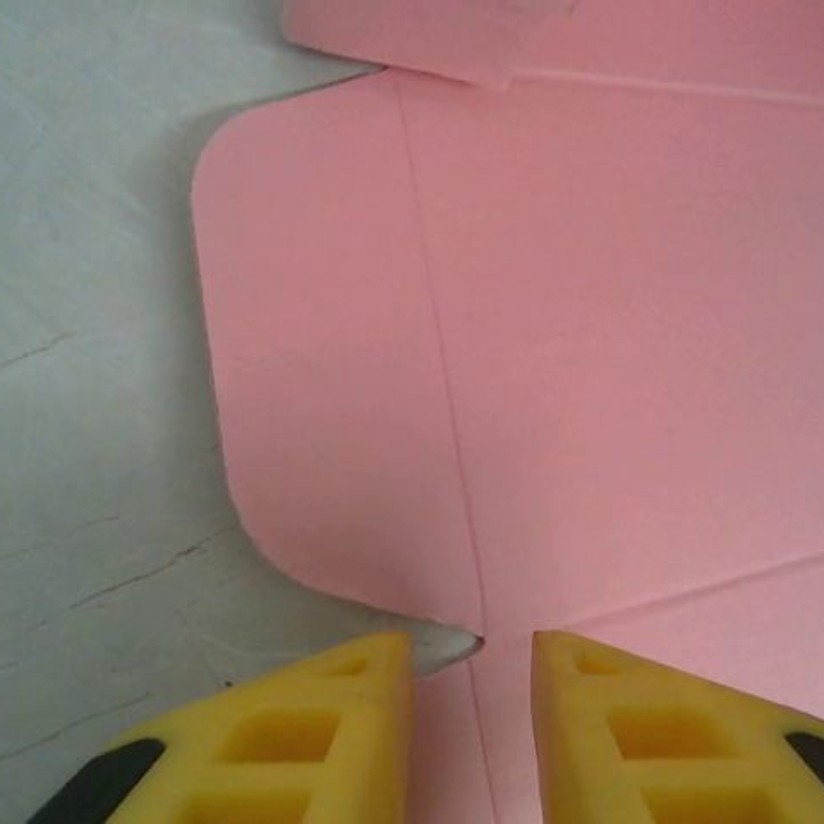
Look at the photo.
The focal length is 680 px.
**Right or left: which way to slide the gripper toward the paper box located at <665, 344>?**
Right

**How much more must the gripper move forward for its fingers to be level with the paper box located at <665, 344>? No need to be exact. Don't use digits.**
Six centimetres

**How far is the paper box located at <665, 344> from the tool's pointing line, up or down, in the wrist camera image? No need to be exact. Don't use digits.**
Three centimetres up

